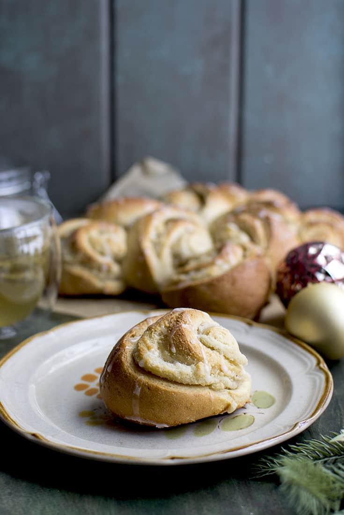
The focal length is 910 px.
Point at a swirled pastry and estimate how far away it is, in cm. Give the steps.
Pixel: (175, 370)
Endpoints: (100, 382), (246, 360)
Apparent size = √((246 − 100)² + (382 − 360)²) = 148 px
Real size ≈ 9.8 cm
Distance = focal length × real size / apparent size = 910 × 9.8 / 148 = 60.3 cm
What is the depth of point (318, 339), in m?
0.715
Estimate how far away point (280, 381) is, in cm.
66.2
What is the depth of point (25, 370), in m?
0.667
